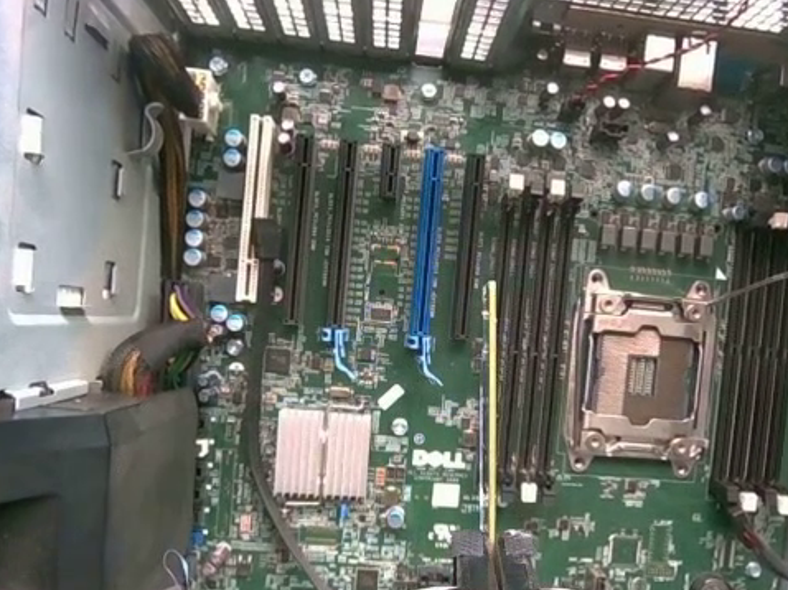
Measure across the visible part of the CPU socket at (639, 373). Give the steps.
Actual size ≈ 8.2 cm
Edges: (634, 457), (645, 296)
Apparent size = √((645 − 634)² + (457 − 296)²) = 161 px
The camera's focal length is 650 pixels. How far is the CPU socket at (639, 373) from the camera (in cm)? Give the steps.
Depth = focal length × actual size / apparent size = 650 × 8.2 / 161 = 33.1 cm
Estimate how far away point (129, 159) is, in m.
0.26
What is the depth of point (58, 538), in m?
0.19
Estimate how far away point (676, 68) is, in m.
0.30
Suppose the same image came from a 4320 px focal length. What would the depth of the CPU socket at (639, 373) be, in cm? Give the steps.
Depth = focal length × actual size / apparent size = 4320 × 8.2 / 161 = 220.0 cm
